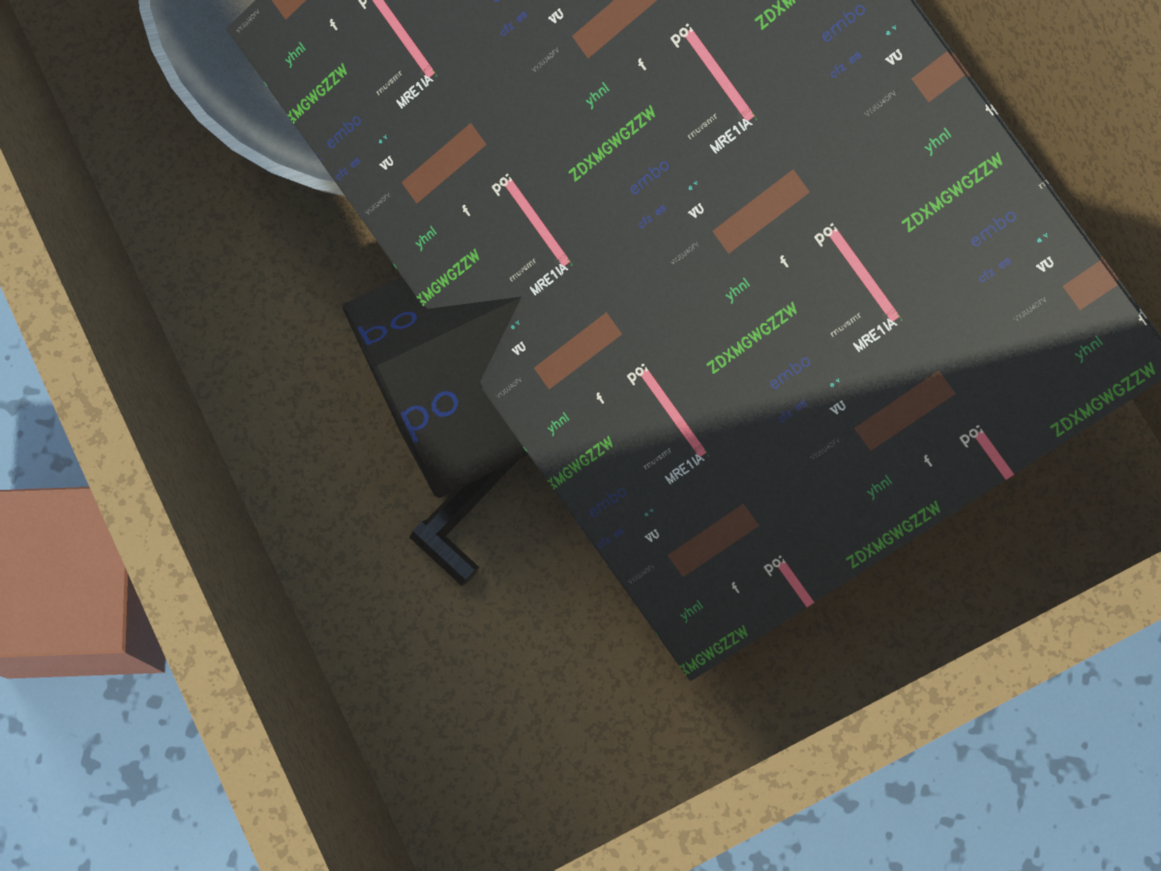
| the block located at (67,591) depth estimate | 16.5 in |
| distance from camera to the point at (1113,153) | 16.6 in |
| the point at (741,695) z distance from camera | 17.8 in |
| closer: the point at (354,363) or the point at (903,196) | the point at (903,196) |
